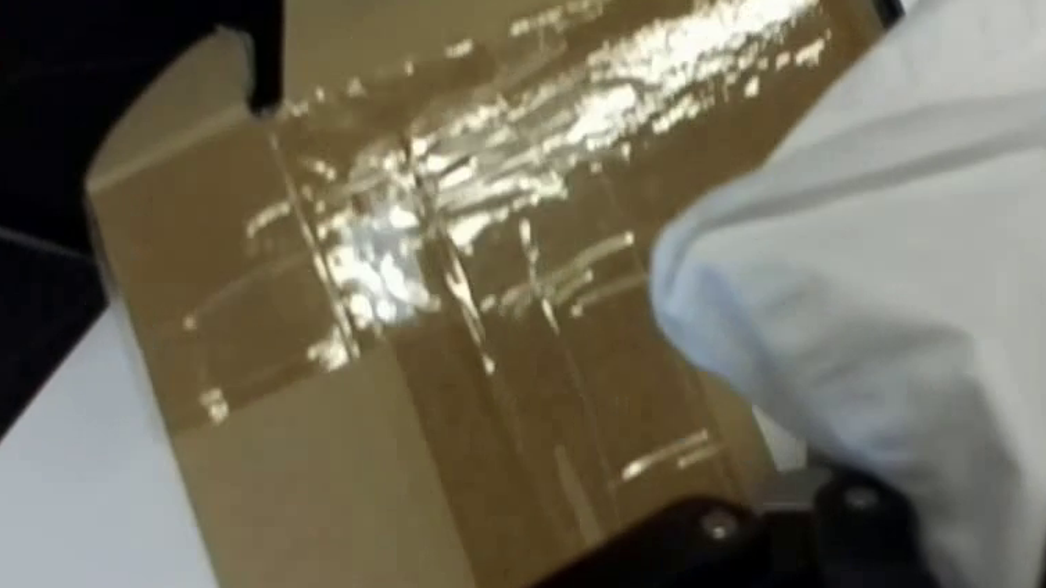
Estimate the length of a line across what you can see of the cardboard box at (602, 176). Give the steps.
Real size: about 15.6 cm
Edge pixels: (164, 418), (879, 25)
Size in pixels = sqrt((879 - 164)^2 + (418 - 25)^2) = 816 px
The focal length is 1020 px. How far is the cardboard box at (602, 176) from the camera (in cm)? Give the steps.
Distance from the camera = focal length * real size / size in pixels = 1020 * 15.6 / 816 = 19.5 cm
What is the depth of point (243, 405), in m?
0.188
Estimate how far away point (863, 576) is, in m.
0.103
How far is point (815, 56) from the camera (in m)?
0.200
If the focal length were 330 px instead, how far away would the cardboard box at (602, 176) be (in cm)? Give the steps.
Distance from the camera = focal length * real size / size in pixels = 330 * 15.6 / 816 = 6.3 cm
